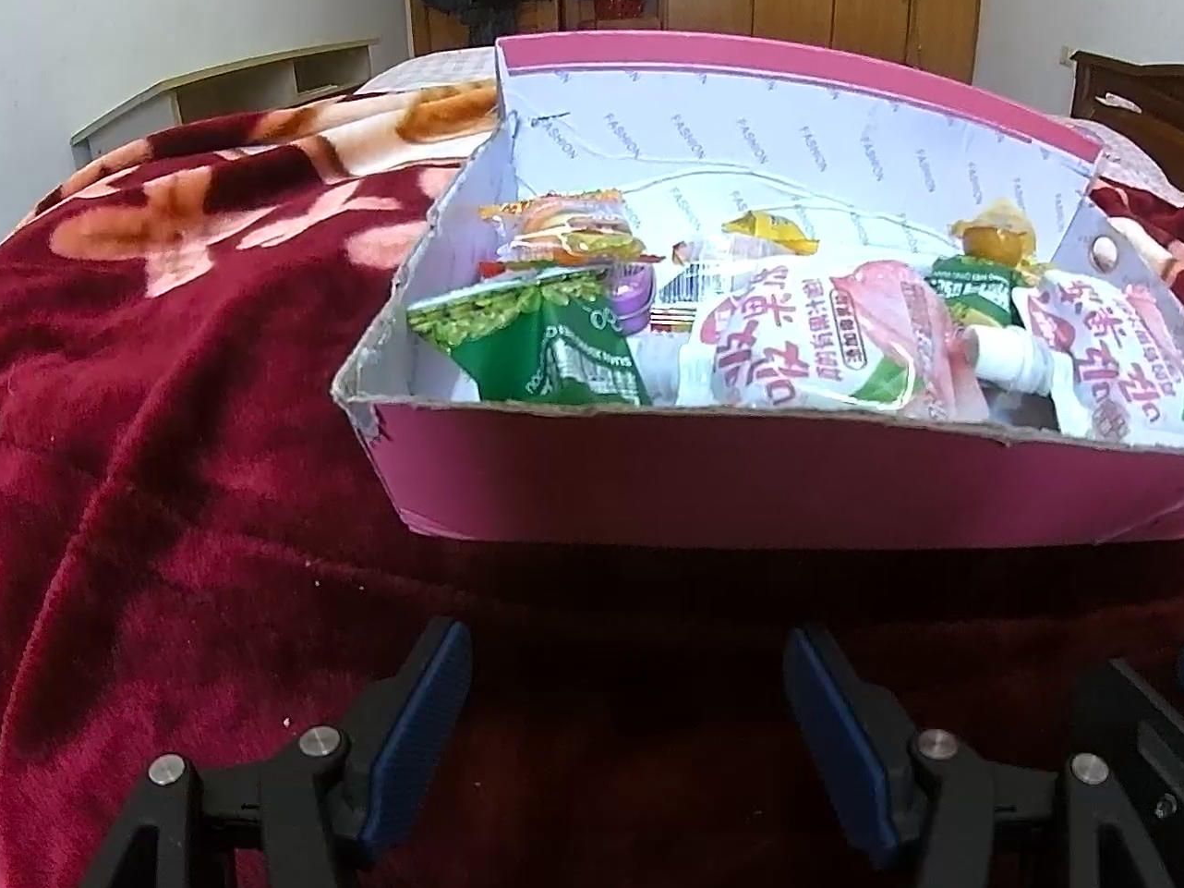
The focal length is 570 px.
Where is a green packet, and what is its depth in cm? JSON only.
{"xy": [542, 334], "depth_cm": 12.2}
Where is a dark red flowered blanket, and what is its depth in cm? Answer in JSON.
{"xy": [163, 548], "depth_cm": 12.3}
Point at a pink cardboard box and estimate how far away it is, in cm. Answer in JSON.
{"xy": [701, 127], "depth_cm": 19.6}
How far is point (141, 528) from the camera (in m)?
0.120
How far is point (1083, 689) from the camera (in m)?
0.107
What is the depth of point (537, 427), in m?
0.101
